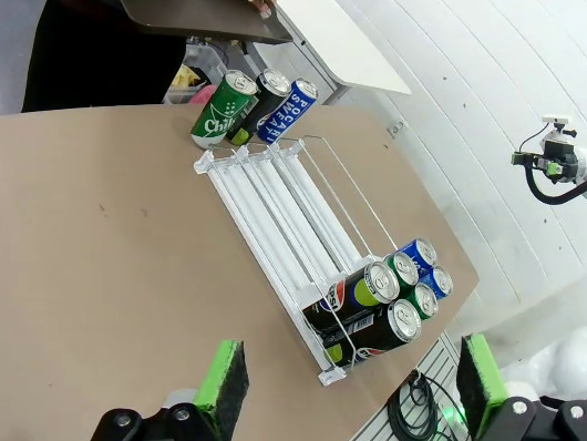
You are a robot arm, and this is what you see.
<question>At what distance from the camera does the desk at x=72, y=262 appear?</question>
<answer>1.3 feet</answer>
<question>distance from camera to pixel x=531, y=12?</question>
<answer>4.9 feet</answer>
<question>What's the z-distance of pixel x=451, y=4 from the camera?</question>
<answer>5.7 feet</answer>
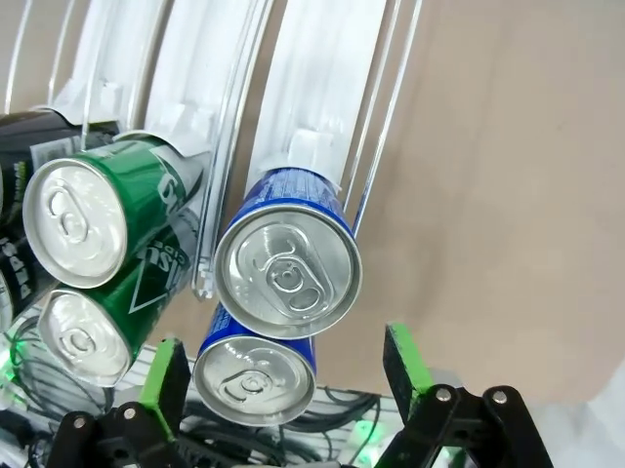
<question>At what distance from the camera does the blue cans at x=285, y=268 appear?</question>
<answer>0.4 feet</answer>
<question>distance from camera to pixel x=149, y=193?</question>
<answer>0.4 feet</answer>
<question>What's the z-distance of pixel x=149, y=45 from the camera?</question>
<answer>0.7 feet</answer>
